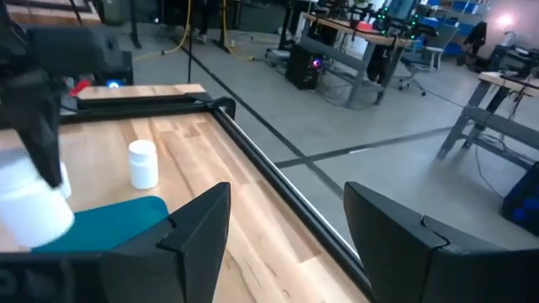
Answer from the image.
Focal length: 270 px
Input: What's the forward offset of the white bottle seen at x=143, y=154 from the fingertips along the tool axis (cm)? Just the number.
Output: 27.3
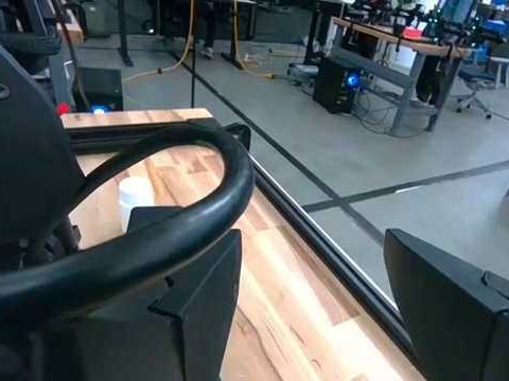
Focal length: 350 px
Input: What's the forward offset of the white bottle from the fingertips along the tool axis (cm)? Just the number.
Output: 28.1
